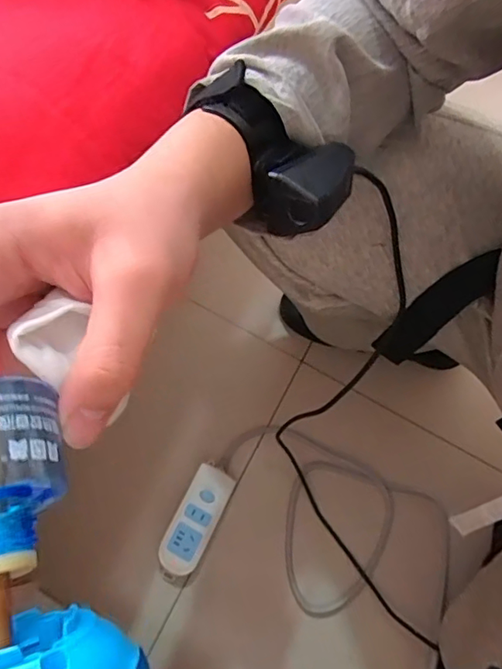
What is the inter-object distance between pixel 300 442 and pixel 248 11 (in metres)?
0.530

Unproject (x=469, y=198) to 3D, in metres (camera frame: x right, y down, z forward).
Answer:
(0.174, -0.113, 0.402)

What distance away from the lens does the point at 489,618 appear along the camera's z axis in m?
0.554

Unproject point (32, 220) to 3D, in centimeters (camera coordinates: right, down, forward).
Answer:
(-7.9, -4.3, 17.8)

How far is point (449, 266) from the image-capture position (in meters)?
0.421

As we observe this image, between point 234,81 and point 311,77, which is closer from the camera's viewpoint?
point 234,81

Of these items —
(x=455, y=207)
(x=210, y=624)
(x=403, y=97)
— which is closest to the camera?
(x=403, y=97)

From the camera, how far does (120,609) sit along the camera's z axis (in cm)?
65.3

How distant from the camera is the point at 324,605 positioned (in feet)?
2.195

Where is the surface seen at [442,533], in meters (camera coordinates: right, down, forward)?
(0.247, 0.247, 0.710)

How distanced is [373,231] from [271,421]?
0.408 m

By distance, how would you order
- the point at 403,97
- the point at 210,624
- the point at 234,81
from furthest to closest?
1. the point at 210,624
2. the point at 403,97
3. the point at 234,81

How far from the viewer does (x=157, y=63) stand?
0.339 meters

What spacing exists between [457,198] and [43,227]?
1.088ft

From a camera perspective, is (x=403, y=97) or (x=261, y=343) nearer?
(x=403, y=97)

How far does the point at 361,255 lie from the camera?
413mm

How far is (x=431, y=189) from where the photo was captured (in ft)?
1.279

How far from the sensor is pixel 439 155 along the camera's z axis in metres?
0.388

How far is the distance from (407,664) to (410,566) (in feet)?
0.330

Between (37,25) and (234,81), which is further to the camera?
(37,25)

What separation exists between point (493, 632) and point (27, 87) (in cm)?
61.9

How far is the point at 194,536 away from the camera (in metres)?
0.660

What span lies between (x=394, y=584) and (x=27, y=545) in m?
0.625
